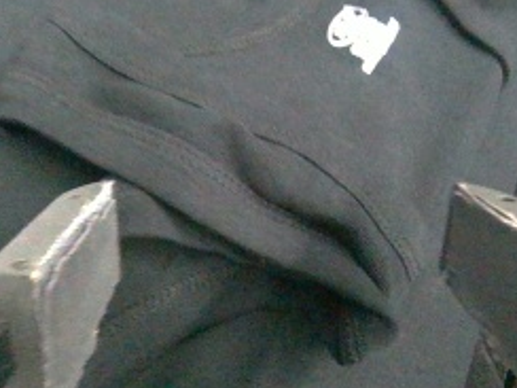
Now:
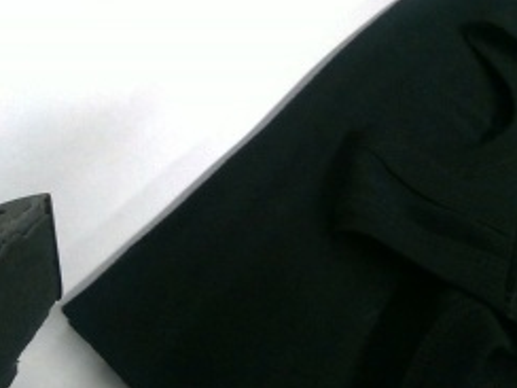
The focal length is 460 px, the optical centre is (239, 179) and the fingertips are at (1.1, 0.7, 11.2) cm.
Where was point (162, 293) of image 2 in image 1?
out of view
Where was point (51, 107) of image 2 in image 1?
out of view
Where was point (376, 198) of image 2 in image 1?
[37, 75]
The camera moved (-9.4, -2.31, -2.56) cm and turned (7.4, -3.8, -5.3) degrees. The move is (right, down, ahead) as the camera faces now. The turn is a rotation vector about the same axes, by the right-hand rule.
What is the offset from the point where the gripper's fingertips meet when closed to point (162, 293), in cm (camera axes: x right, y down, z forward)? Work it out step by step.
Match in image 1: out of view, so can't triangulate
Estimated depth ≈ 14.2 cm
Right of the camera = (x - centre x) * depth / focal length = (162 - 239) * 14.2 / 460 = -2.4 cm
Down from the camera = (y - centre y) * depth / focal length = (293 - 179) * 14.2 / 460 = 3.5 cm
From the fingertips = (right, down, depth) - fingertips = (-2.4, 3.5, 14.2) - (1.1, 0.7, 11.2) = (-3.5, 2.8, 3.0) cm
Between the fingers? no
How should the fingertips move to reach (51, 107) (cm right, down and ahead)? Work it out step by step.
Match in image 1: out of view, so can't triangulate
Estimated depth ≈ 16.4 cm
Right of the camera = (x - centre x) * depth / focal length = (51 - 239) * 16.4 / 460 = -6.7 cm
Down from the camera = (y - centre y) * depth / focal length = (107 - 179) * 16.4 / 460 = -2.6 cm
From the fingertips = (right, down, depth) - fingertips = (-6.7, -2.6, 16.4) - (1.1, 0.7, 11.2) = (-7.8, -3.3, 5.2) cm
Between the fingers? no
